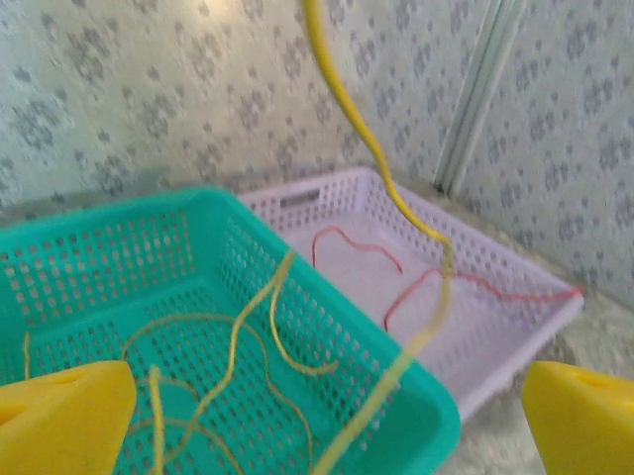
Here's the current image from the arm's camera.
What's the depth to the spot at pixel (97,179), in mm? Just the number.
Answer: 440
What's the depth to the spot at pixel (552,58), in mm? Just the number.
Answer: 596
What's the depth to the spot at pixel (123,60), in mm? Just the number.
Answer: 393
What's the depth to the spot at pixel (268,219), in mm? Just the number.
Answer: 510
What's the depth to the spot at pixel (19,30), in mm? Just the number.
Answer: 339
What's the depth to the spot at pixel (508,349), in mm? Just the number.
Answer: 429
